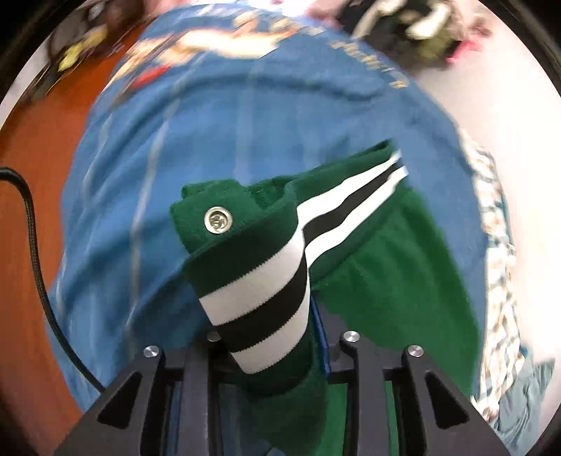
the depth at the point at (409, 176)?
From the viewpoint of this photo, the point at (409, 176) is 9.8 in away.
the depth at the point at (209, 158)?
From the viewpoint of this photo, the point at (209, 158) is 5.5 in away.
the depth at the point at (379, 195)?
From the viewpoint of this photo, the point at (379, 195) is 6.5 in away.
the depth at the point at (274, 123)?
From the viewpoint of this photo, the point at (274, 123) is 6.8 in away.
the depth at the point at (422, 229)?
From the viewpoint of this photo, the point at (422, 229) is 6.9 in away.
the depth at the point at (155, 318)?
From the viewpoint of this photo, the point at (155, 318) is 4.1 in away.
